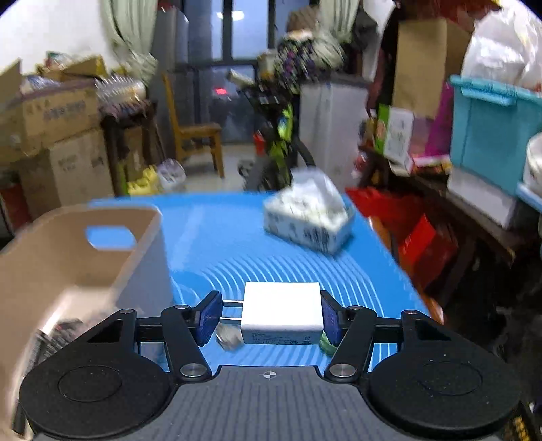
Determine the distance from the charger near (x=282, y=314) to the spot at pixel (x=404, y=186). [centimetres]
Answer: 113.7 cm
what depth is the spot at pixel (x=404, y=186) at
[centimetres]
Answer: 104.0 cm
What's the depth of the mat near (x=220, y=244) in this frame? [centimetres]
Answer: 40.6 cm
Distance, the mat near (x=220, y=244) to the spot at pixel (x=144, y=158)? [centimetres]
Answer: 152.6 cm
